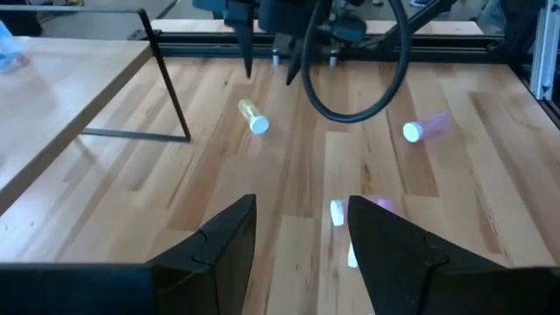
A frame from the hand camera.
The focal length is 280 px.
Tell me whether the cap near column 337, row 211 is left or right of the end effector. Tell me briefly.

The cap near column 337, row 211? right.

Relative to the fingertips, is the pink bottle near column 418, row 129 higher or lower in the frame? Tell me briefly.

In the frame, the pink bottle near column 418, row 129 appears higher than the fingertips.

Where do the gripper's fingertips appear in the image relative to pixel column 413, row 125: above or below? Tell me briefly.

The gripper's fingertips appear below pixel column 413, row 125 in the image.

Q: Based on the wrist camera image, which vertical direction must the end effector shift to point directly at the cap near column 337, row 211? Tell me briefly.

Looks like down.

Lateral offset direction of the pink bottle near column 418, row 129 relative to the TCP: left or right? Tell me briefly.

From what I can see, right.

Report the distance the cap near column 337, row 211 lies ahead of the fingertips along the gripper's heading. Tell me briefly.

16.1 cm from the fingertips.

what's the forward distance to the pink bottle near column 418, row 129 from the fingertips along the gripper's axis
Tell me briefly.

Around 25.9 cm to go.

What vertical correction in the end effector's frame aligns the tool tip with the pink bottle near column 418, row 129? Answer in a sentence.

It's 3.2 cm down in the gripper's frame.

